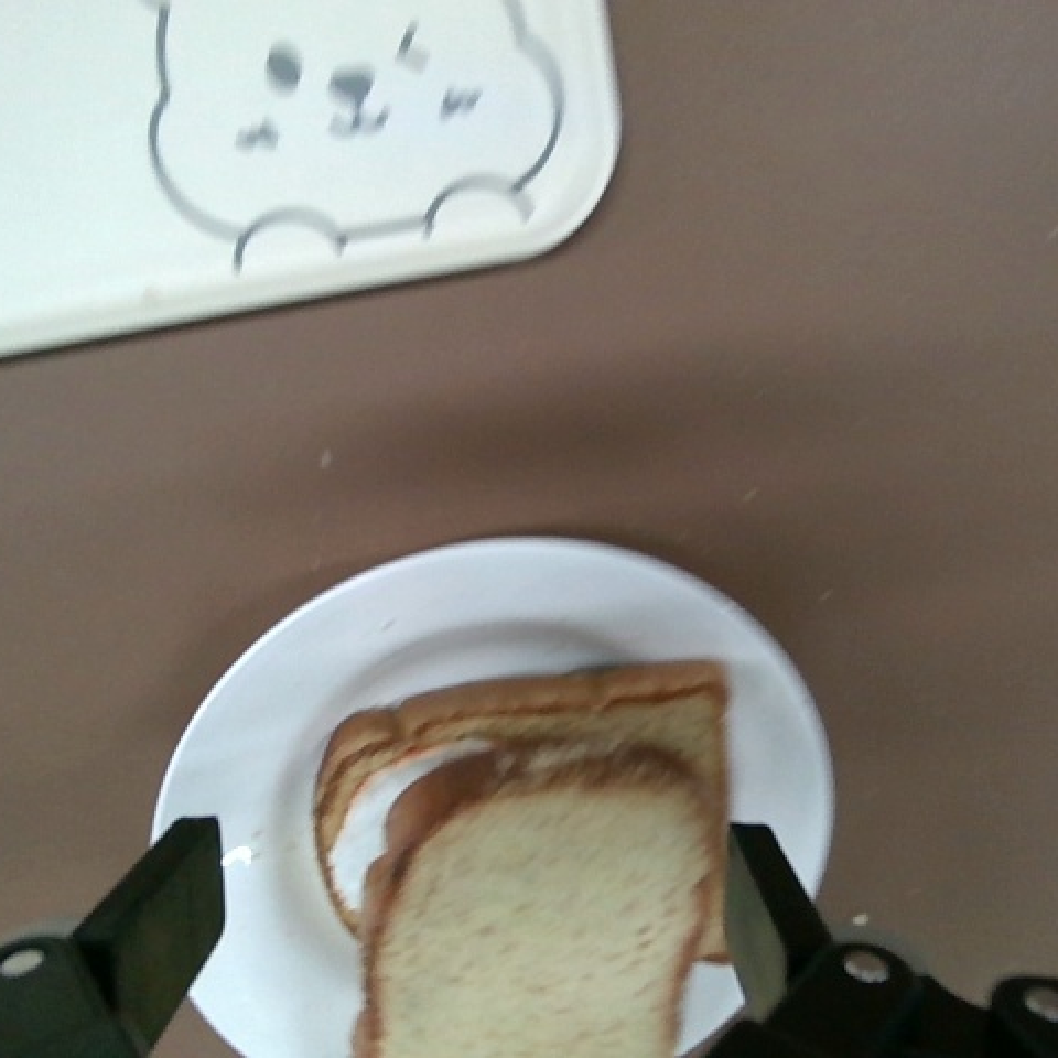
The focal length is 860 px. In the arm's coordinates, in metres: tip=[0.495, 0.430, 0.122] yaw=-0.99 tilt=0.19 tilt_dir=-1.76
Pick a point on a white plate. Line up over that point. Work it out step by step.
White plate: pixel (486, 607)
Spot straight below the gripper: (452, 635)
Offset right in the picture ≈ 0.010 m
Offset up in the picture ≈ 0.010 m
Picture right, in the arm's axes = (cos(yaw), sin(yaw)) = (cos(-0.99), sin(-0.99)) = (0.549, -0.836)
Picture up, in the arm's axes = (-sin(yaw), cos(yaw)) = (0.836, 0.549)
Move = offset right × picture right + offset up × picture up = 0.010 × (0.549, -0.836) + 0.010 × (0.836, 0.549) = (0.014, -0.003) m
New position = tip + move = (0.495, 0.430) + (0.014, -0.003) = (0.509, 0.427) m
Length of the move = √(0.014² + (-0.003)²) = 0.014 m
Lined up before moving (within 0.02 m)? 0.014 < 0.02, so yes
